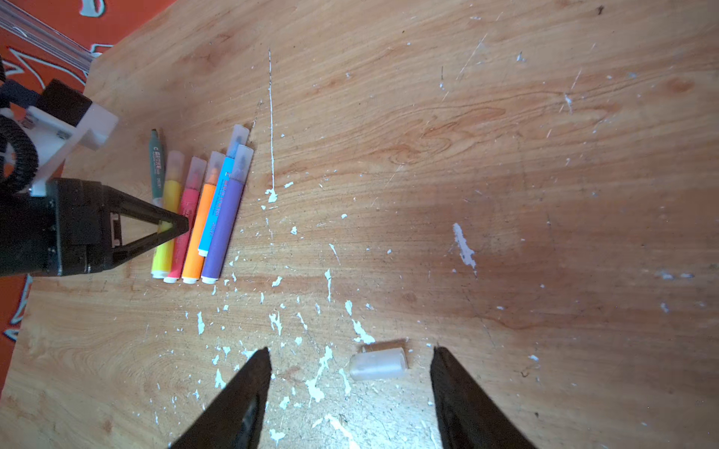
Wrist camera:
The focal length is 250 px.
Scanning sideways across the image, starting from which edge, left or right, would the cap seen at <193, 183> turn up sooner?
Left
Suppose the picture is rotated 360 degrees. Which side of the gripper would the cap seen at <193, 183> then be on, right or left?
Left
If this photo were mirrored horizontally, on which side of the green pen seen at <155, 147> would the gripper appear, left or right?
Left
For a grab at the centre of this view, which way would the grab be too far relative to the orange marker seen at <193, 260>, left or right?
Right
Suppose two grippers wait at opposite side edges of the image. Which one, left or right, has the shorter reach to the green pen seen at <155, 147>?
Left
